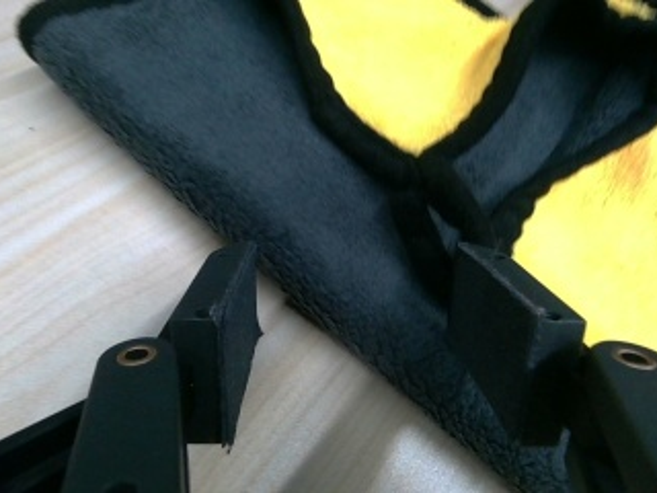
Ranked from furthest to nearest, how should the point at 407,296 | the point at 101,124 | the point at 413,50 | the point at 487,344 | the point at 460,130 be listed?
the point at 413,50 > the point at 460,130 > the point at 101,124 > the point at 407,296 > the point at 487,344

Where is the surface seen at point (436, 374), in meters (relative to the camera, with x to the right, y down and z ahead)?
(0.023, 0.027, 0.095)

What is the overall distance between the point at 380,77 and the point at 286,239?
0.093 metres

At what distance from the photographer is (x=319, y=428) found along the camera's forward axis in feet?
0.345

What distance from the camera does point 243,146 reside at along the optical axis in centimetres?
12.3

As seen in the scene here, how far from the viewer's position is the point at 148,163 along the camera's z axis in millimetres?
117

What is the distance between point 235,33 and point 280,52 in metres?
0.017

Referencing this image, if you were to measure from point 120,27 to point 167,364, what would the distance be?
12.0 cm

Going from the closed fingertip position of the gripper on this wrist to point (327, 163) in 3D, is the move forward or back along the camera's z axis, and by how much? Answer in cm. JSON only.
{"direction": "forward", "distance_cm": 2.1}

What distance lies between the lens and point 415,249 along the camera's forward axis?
11.5 cm

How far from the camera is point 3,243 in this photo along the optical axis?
11.2 centimetres

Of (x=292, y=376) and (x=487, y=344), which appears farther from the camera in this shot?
(x=292, y=376)

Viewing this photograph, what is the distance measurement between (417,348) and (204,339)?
5.0 cm

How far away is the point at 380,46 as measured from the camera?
177 millimetres

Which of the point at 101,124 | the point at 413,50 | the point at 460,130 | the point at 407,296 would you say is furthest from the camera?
the point at 413,50

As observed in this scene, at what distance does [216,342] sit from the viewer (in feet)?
0.221

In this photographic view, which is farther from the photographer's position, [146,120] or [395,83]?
[395,83]

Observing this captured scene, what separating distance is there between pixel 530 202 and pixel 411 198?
43mm

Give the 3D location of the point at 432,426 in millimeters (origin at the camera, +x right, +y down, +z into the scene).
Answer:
(23, 40, 99)

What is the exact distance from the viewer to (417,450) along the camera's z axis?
107 mm

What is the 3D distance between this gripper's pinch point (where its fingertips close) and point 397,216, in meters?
0.022

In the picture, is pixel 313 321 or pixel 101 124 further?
pixel 101 124

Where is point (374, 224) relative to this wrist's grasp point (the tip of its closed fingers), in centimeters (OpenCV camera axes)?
(0.6, -1.2, 0.9)

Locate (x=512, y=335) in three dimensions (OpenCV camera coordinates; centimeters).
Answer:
(3.1, 1.5, 7.7)

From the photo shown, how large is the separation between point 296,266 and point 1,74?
123 millimetres

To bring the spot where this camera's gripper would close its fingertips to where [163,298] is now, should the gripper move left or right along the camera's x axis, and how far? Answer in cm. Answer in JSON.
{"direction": "left", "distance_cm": 5.0}

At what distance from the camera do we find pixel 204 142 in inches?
4.66
